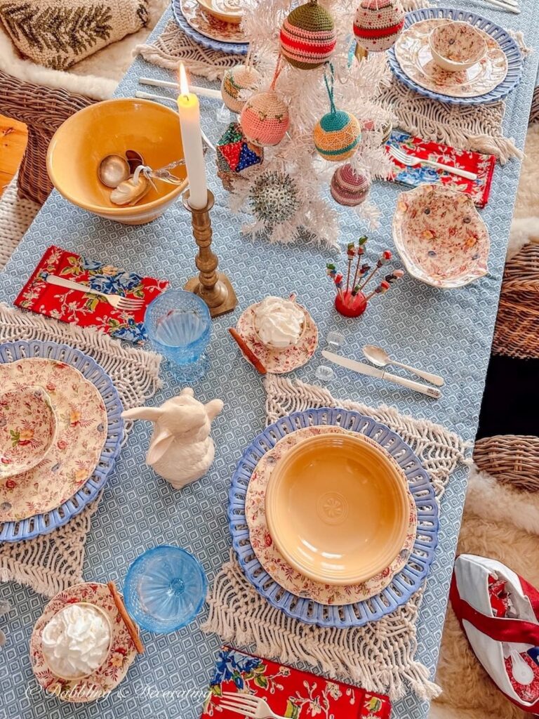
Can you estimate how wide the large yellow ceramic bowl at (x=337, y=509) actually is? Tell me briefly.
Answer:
0.22 metres or so.
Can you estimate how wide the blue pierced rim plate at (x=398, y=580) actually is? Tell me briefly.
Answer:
Around 0.31 metres across.
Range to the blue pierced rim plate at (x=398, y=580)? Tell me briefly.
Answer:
About 1.23 metres.
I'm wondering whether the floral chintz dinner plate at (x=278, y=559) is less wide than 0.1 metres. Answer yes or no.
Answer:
No
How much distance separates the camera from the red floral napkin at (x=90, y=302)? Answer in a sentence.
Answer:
The camera is 1.43 metres from the red floral napkin at (x=90, y=302).
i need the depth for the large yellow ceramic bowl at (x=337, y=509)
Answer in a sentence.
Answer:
Its depth is about 1.27 metres.
